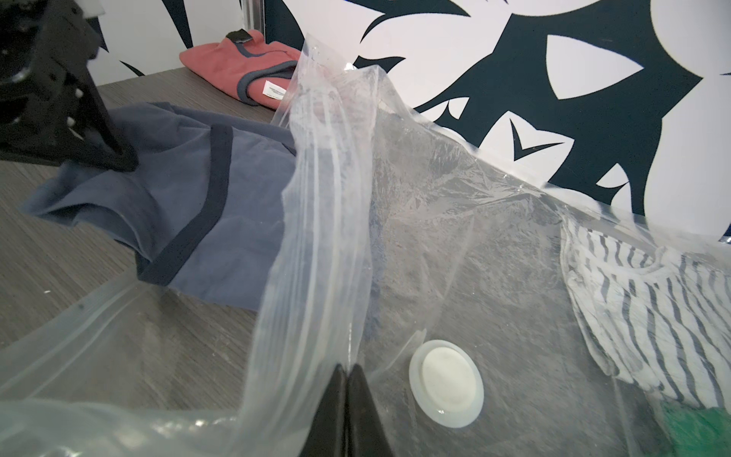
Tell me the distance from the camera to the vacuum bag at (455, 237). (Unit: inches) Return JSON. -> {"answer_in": 11.6}
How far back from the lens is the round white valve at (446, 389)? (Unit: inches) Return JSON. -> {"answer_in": 7.5}
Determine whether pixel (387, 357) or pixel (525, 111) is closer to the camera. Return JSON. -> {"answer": "pixel (387, 357)"}
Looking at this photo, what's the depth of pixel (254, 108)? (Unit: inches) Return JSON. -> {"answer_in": 15.9}
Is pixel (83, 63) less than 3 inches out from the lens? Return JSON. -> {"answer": false}
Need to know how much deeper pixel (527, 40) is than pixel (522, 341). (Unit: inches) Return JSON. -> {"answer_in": 4.9}
